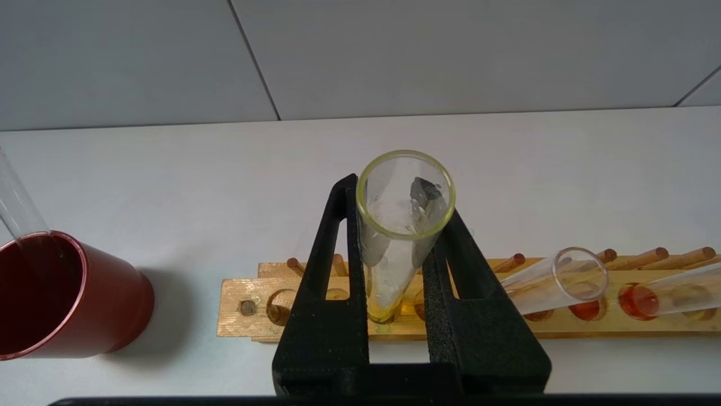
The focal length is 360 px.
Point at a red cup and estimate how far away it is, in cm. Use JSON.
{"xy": [76, 308], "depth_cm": 22.7}
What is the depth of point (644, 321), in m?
0.207
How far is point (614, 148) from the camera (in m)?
0.353
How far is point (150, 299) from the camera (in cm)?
30.6
